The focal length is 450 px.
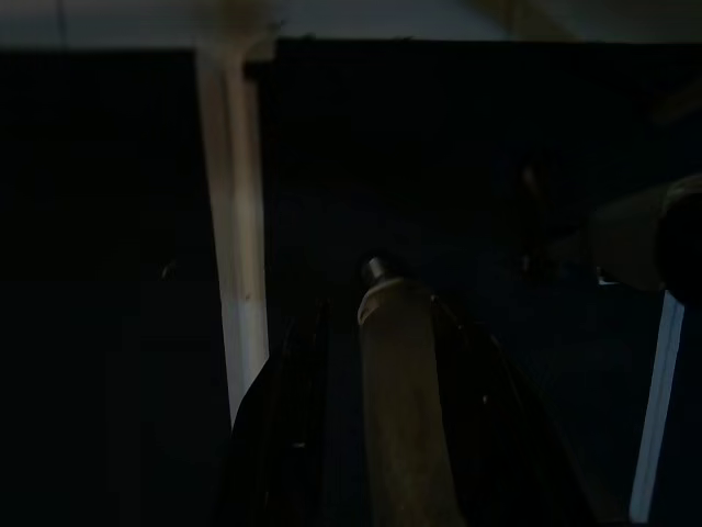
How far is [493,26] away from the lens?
0.577 meters

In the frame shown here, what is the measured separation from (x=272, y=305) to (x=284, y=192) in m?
0.154

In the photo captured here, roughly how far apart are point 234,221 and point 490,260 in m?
0.356

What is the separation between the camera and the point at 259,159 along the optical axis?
1.891ft

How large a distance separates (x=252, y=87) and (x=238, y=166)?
0.327ft

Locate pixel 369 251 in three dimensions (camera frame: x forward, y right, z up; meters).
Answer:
(0.617, 0.023, 0.017)

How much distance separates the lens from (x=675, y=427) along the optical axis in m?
0.748

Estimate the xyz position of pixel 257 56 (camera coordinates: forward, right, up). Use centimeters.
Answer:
(54.8, -11.8, 25.7)

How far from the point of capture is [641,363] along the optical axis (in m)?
0.710

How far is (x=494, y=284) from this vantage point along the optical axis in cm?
63.6

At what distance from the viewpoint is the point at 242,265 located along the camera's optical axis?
59.9 centimetres

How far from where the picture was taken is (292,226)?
59.6cm

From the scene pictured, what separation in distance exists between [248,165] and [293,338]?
523 millimetres

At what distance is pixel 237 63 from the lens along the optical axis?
545 mm

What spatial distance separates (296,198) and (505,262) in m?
0.304

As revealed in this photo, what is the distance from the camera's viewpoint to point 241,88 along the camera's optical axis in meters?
0.553

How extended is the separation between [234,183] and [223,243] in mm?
79

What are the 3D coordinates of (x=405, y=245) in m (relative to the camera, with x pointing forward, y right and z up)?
(0.619, 0.073, 0.026)
